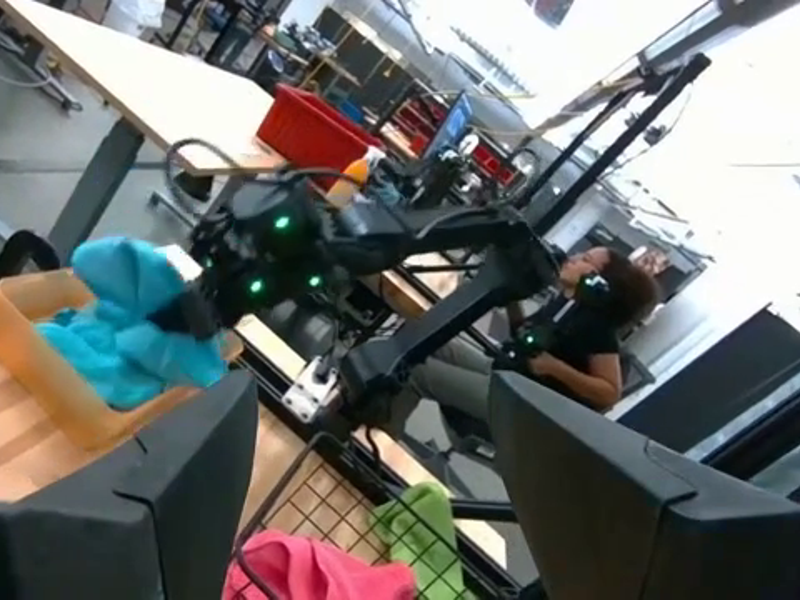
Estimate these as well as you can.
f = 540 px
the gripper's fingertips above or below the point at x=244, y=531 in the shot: above
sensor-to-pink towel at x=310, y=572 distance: 47.6 cm
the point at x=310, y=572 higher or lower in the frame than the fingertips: lower
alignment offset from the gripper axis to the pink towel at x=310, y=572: 2.8 cm left, 33.0 cm down
